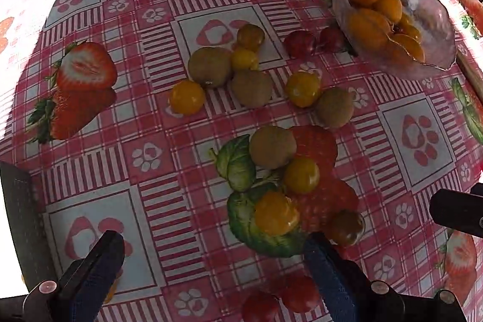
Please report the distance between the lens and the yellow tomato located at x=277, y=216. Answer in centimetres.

13 cm

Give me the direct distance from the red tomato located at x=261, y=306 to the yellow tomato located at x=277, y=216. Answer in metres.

0.05 m

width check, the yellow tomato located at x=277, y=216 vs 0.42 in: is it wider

Yes

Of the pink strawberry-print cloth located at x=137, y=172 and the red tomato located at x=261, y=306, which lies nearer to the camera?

The red tomato

